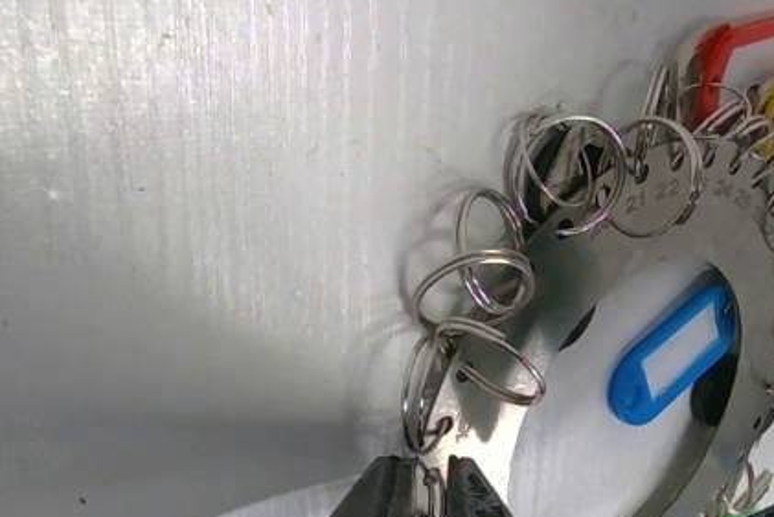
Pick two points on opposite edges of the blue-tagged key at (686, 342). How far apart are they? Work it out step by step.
True span ~ 4.4 cm
Endpoints: (613, 411), (730, 302)
Span in pixels = sqrt((730 - 613)**2 + (411 - 302)**2) = 160 px
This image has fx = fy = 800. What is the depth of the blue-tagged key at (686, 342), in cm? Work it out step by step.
Distance = focal length * true span / span in pixels = 800 * 4.4 / 160 = 22.0 cm
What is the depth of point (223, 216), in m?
0.127
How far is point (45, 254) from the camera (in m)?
0.112
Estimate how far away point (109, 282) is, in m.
0.119
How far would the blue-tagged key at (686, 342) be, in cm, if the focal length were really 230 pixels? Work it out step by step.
Distance = focal length * true span / span in pixels = 230 * 4.4 / 160 = 6.3 cm
